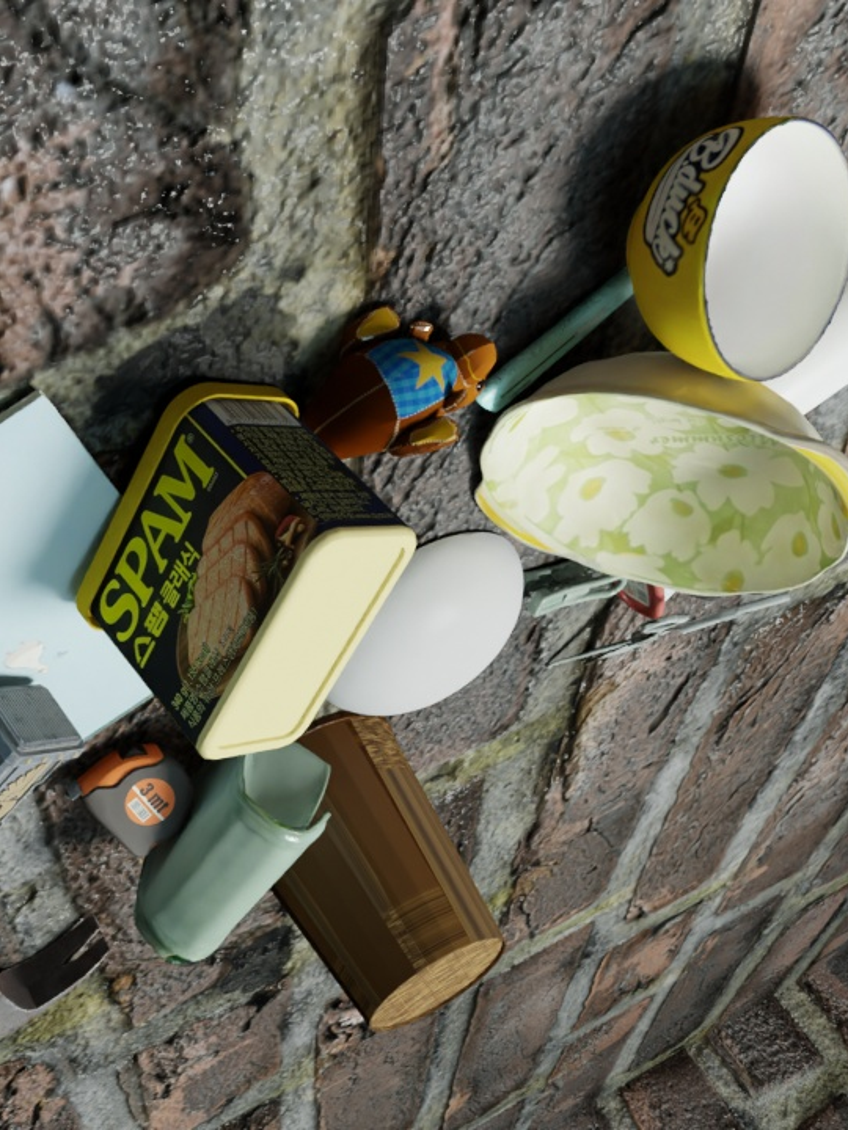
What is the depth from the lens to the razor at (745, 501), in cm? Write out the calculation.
Edges: (732, 416), (732, 595)
Physical size across the view ≈ 11.2 cm
Apparent size = 595 − 416 = 179 px
Focal length ≈ 1440 px
Distance = focal length × physical size ÷ apparent size = 1440 × 11.2 ÷ 179 = 90.1 cm
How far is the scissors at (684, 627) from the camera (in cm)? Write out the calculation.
Edges: (550, 661), (791, 593)
Physical size across the view ≈ 17.3 cm
Apparent size = √((791 − 550)² + (661 − 593)²) = 250 px
Distance = focal length × physical size ÷ apparent size = 1440 × 17.3 ÷ 250 = 99.6 cm
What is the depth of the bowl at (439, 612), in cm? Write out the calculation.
Edges: (496, 533), (383, 717)
Physical size across the view ≈ 13.1 cm
Apparent size = √((496 − 383)² + (717 − 533)²) = 216 px
Distance = focal length × physical size ÷ apparent size = 1440 × 13.1 ÷ 216 = 87.3 cm
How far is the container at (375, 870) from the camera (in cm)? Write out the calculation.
Edges: (302, 735), (446, 1002)
Physical size across the view ≈ 19.6 cm
Apparent size = √((446 − 302)² + (1002 − 735)²) = 303 px
Distance = focal length × physical size ÷ apparent size = 1440 × 19.6 ÷ 303 = 93.1 cm
